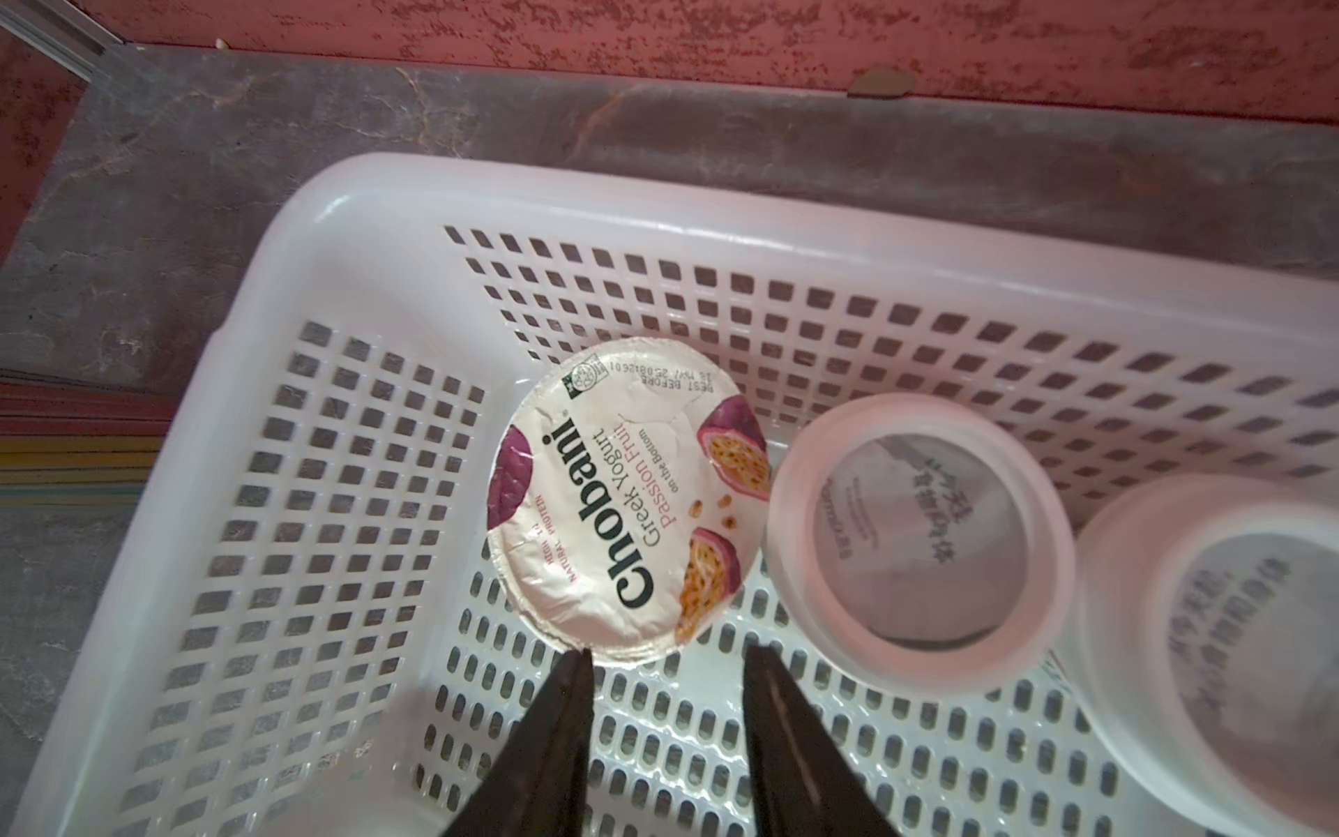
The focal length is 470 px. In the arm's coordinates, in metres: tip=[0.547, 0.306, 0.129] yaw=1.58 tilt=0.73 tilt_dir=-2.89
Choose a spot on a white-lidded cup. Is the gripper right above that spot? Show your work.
White-lidded cup: pixel (918, 524)
Where the gripper would land: (696, 634)
Error right in the image ≈ 0.060 m
Error up in the image ≈ 0.029 m
Image right, in the arm's axes = (cos(yaw), sin(yaw)) = (cos(1.58), sin(1.58)) = (-0.009, 1.000)
Image up, in the arm's axes = (-sin(yaw), cos(yaw)) = (-1.000, -0.009)
Move = error right * image right + error up * image up = 0.060 * (-0.009, 1.000) + 0.029 * (-1.000, -0.009) = (-0.030, 0.060) m
Target = tip + move = (0.547, 0.306) + (-0.030, 0.060) = (0.517, 0.366) m
Distance to move = sqrt((-0.030)^2 + 0.060^2) = 0.067 m
Lined up (within 0.02 m)? 0.067 >= 0.02, so no
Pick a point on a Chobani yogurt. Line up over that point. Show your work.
Chobani yogurt: pixel (630, 486)
Where the gripper would land: (696, 634)
Error right in the image ≈ -0.022 m
Error up in the image ≈ 0.041 m
Image right, in the arm's axes = (cos(yaw), sin(yaw)) = (cos(1.58), sin(1.58)) = (-0.009, 1.000)
Image up, in the arm's axes = (-sin(yaw), cos(yaw)) = (-1.000, -0.009)
Move = error right * image right + error up * image up = -0.022 * (-0.009, 1.000) + 0.041 * (-1.000, -0.009) = (-0.041, -0.022) m
Target = tip + move = (0.547, 0.306) + (-0.041, -0.022) = (0.506, 0.284) m
Distance to move = sqrt((-0.041)^2 + (-0.022)^2) = 0.047 m
Lined up before the move (within 0.02 m)? 0.047 >= 0.02, so no
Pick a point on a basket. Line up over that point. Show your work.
Basket: pixel (309, 643)
Where the gripper would land: (696, 634)
Error right in the image ≈ -0.142 m
Error up in the image ≈ -0.011 m
Image right, in the arm's axes = (cos(yaw), sin(yaw)) = (cos(1.58), sin(1.58)) = (-0.009, 1.000)
Image up, in the arm's axes = (-sin(yaw), cos(yaw)) = (-1.000, -0.009)
Move = error right * image right + error up * image up = -0.142 * (-0.009, 1.000) + (-0.011) * (-1.000, -0.009) = (0.012, -0.142) m
Target = tip + move = (0.547, 0.306) + (0.012, -0.142) = (0.559, 0.164) m
Distance to move = sqrt(0.012^2 + (-0.142)^2) = 0.143 m
Lined up before the move (within 0.02 m)? 0.143 >= 0.02, so no
